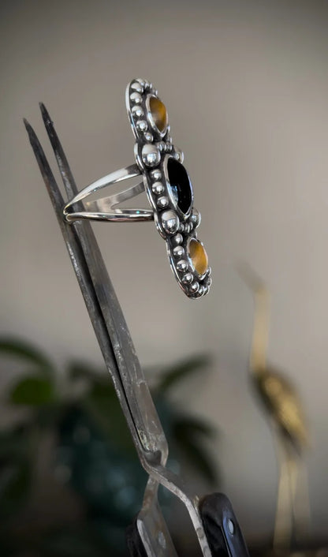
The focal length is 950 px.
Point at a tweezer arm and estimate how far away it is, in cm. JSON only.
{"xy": [104, 310], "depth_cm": 23.1}
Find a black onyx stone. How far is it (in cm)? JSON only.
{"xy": [180, 185], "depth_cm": 23.8}
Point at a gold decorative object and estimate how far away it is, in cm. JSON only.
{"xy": [281, 424], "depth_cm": 53.0}
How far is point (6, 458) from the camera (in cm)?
51.6
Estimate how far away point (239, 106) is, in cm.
60.1
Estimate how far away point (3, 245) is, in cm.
59.2
